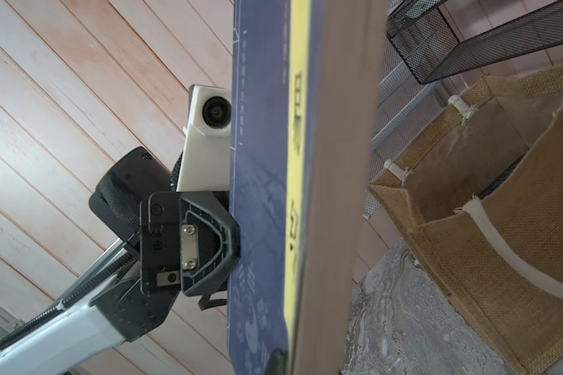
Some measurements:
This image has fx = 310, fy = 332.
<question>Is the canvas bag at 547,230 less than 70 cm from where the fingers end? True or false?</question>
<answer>true</answer>
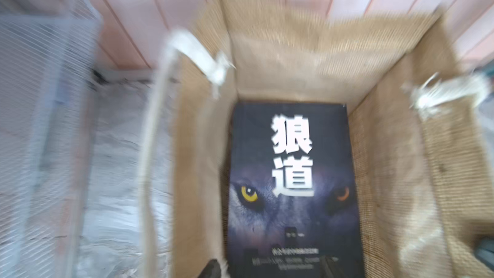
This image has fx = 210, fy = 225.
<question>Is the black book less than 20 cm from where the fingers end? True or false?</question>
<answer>true</answer>
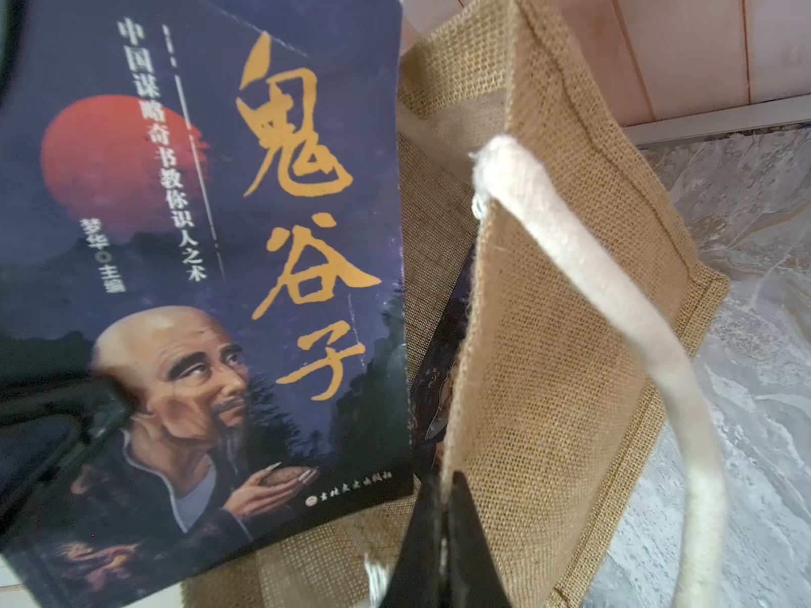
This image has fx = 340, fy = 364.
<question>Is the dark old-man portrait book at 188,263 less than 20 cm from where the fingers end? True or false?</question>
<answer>true</answer>
